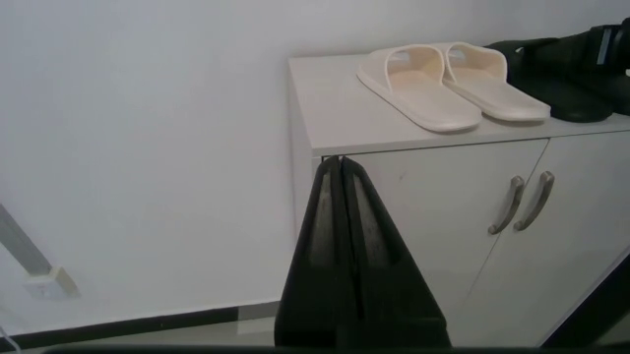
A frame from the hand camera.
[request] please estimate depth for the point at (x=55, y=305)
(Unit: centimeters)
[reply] About 66.7 centimeters
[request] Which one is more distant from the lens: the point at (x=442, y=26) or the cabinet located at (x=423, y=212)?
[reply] The point at (x=442, y=26)
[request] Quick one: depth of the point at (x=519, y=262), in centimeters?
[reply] About 41.3 centimeters
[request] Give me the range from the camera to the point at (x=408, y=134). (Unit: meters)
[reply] About 0.264 meters
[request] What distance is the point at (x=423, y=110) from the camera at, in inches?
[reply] About 10.8 inches
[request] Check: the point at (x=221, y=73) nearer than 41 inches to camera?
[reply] Yep
